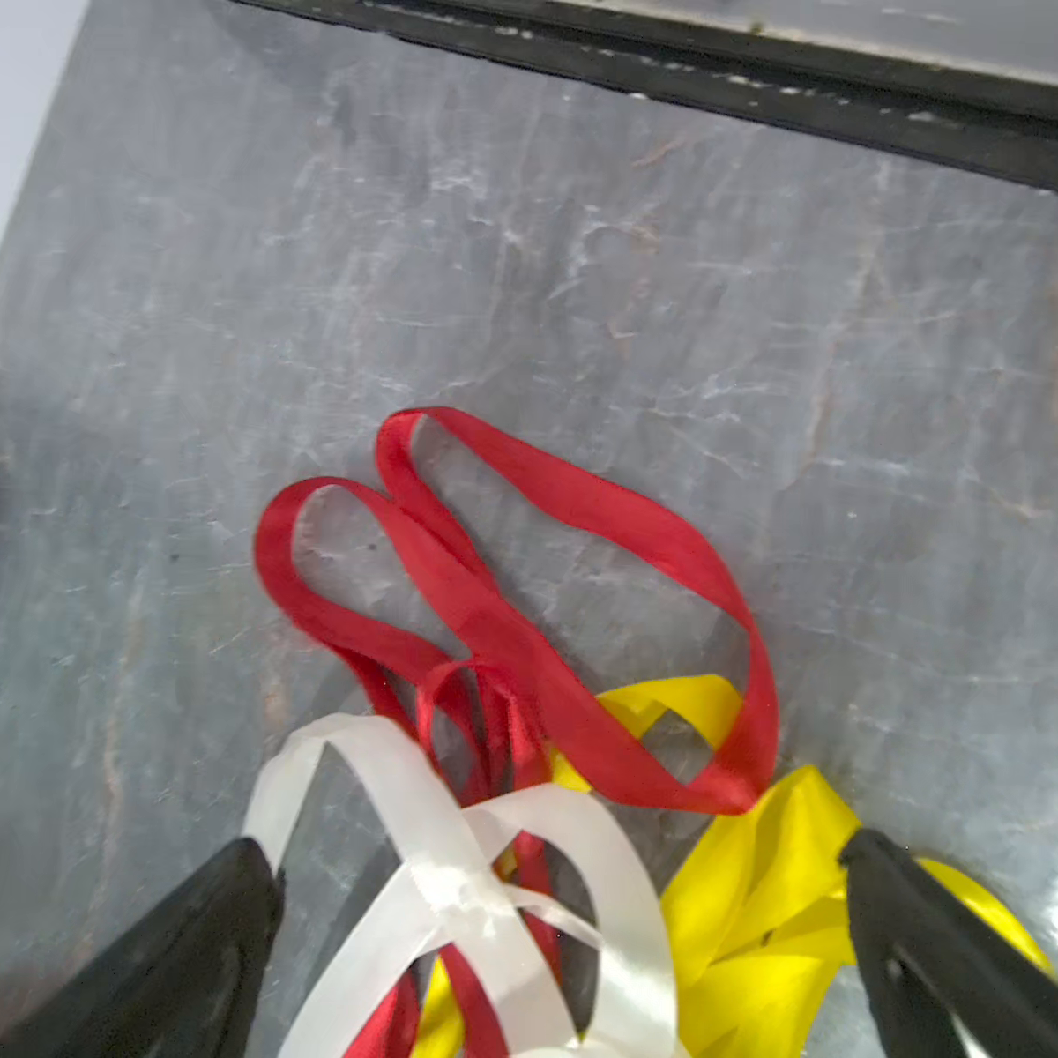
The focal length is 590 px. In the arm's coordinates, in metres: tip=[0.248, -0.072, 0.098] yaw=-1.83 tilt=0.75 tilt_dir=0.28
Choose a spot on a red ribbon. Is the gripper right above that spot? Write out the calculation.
Red ribbon: pixel (541, 711)
Spot straight below the gripper: (688, 760)
Gap right in the image ≈ -0.042 m
Gap up in the image ≈ 0.012 m
Image right, in the arm's axes = (cos(yaw), sin(yaw)) = (cos(-1.83), sin(-1.83)) = (-0.256, -0.967)
Image up, in the arm's axes = (-sin(yaw), cos(yaw)) = (0.967, -0.256)
Move = gap right * image right + gap up * image up = -0.042 * (-0.256, -0.967) + 0.012 * (0.967, -0.256) = (0.022, 0.038) m
Goal = tip + move = (0.248, -0.072) + (0.022, 0.038) = (0.270, -0.034) m
Distance to move = sqrt(0.022^2 + 0.038^2) = 0.044 m
Lined up (within 0.02 m)? 0.044 >= 0.02, so no
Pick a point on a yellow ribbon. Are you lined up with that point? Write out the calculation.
Yellow ribbon: pixel (753, 901)
Spot straight below the gripper: (688, 760)
Gap right in the image ≈ 0.019 m
Gap up in the image ≈ -0.027 m
Image right, in the arm's axes = (cos(yaw), sin(yaw)) = (cos(-1.83), sin(-1.83)) = (-0.256, -0.967)
Image up, in the arm's axes = (-sin(yaw), cos(yaw)) = (0.967, -0.256)
Move = gap right * image right + gap up * image up = 0.019 * (-0.256, -0.967) + (-0.027) * (0.967, -0.256) = (-0.031, -0.011) m
Goal = tip + move = (0.248, -0.072) + (-0.031, -0.011) = (0.217, -0.083) m
Distance to move = sqrt((-0.031)^2 + (-0.011)^2) = 0.033 m
Lined up (within 0.02 m)? 0.033 >= 0.02, so no
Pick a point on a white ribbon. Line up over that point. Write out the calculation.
White ribbon: pixel (442, 901)
Spot straight below the gripper: (688, 760)
Gap right in the image ≈ -0.064 m
Gap up in the image ≈ -0.036 m
Image right, in the arm's axes = (cos(yaw), sin(yaw)) = (cos(-1.83), sin(-1.83)) = (-0.256, -0.967)
Image up, in the arm's axes = (-sin(yaw), cos(yaw)) = (0.967, -0.256)
Move = gap right * image right + gap up * image up = -0.064 * (-0.256, -0.967) + (-0.036) * (0.967, -0.256) = (-0.018, 0.071) m
Goal = tip + move = (0.248, -0.072) + (-0.018, 0.071) = (0.230, -0.001) m
Distance to move = sqrt((-0.018)^2 + 0.071^2) = 0.073 m
Lined up already (within 0.02 m)? 0.073 >= 0.02, so no
